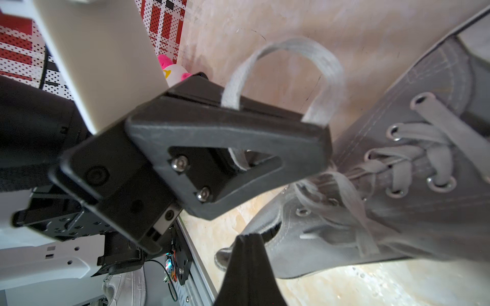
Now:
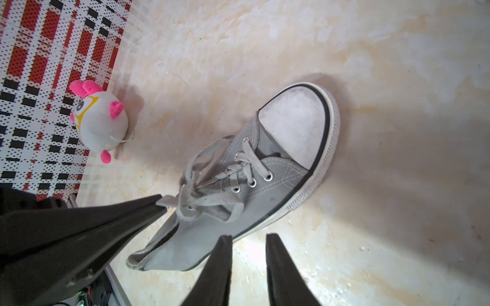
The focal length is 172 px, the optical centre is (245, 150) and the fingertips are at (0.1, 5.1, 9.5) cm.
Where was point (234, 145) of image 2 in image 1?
[385, 112]
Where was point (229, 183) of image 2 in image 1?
[390, 182]
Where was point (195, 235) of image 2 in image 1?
[301, 250]
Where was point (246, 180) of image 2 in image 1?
[427, 179]
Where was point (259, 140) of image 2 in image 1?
[474, 95]
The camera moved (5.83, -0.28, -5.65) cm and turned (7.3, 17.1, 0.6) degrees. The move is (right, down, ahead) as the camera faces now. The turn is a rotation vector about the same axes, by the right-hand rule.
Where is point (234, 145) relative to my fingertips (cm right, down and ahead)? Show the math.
Same point in image 1: (385, 112)
Lens distortion: small
Corrected for the turn = (385, 112) rotated by (-7.3, -17.1, -0.6) degrees = (313, 138)
Parallax in x = 313 - 234 = 79 px
Pixels from centre = 313 - 245 = 68 px
Depth = (focal length · move right - pixels from centre · move ahead) / parallax = (172 · 5.83 - 68 · (-5.65)) / 79 = (1002.76 - (-384.2)) / 79 = 1386.96 / 79 = 17.6 cm
Right of the camera = (x - centre x) · depth / focal length = (234 - 245) · 17.6 / 172 = -1.1 cm
Down from the camera = (y - centre y) · depth / focal length = (145 - 150) · 17.6 / 172 = -0.5 cm
Offset = (right, down, depth) - fingertips = (-1.1, -0.5, 17.6) - (0.1, 5.1, 9.5) = (-1.2, -5.6, 8.1) cm
Between the fingers? no
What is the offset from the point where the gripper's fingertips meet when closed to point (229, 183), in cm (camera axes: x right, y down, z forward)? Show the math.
Same point in image 1: (390, 182)
Lens distortion: small
Corrected for the turn = (390, 182) rotated by (-7.3, -17.1, -0.6) degrees = (321, 197)
Parallax in x = 321 - 229 = 92 px
Pixels from centre = 321 - 245 = 76 px
Depth = (focal length · move right - pixels from centre · move ahead) / parallax = (172 · 5.83 - 76 · (-5.65)) / 92 = (1002.76 - (-429.4)) / 92 = 1432.16 / 92 = 15.6 cm
Right of the camera ≈ -1.5 cm
Down from the camera ≈ 2.8 cm
Offset = (right, down, depth) - fingertips = (-1.5, 2.8, 15.6) - (0.1, 5.1, 9.5) = (-1.6, -2.3, 6.1) cm
Between the fingers? no
